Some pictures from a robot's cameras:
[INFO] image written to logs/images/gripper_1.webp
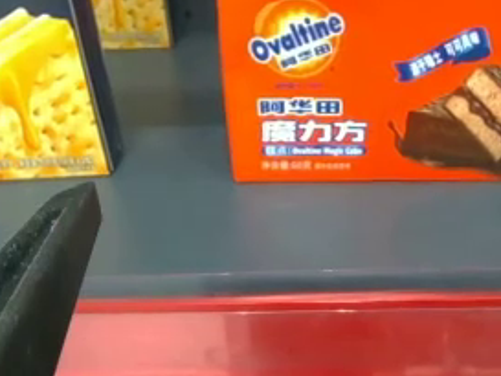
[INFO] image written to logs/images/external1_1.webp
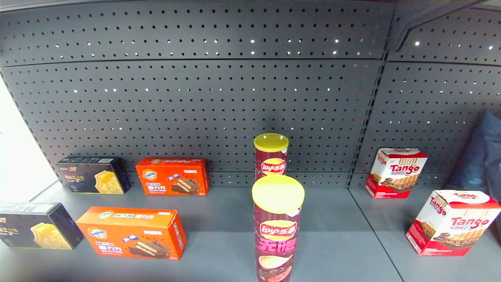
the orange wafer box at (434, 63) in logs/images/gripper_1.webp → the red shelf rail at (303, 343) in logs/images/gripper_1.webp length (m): 0.13
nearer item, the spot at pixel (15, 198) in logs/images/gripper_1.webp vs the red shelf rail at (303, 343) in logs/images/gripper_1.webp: red shelf rail at (303, 343) in logs/images/gripper_1.webp
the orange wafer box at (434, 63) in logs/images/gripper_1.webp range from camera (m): 0.26
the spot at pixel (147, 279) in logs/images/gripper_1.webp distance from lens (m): 0.24
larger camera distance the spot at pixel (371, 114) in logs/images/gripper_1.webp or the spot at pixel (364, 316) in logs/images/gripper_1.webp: spot at pixel (371, 114) in logs/images/gripper_1.webp
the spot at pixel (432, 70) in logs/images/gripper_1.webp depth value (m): 0.26
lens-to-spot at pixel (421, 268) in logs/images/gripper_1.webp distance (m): 0.23
